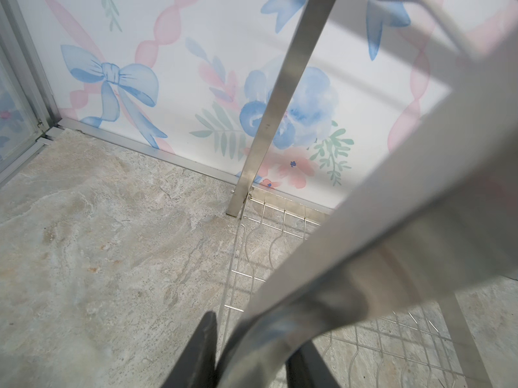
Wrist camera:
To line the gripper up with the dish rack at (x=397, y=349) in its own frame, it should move 23.0 centimetres right and 26.4 centimetres down.
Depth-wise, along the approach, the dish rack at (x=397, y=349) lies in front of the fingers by 14.2 centimetres.
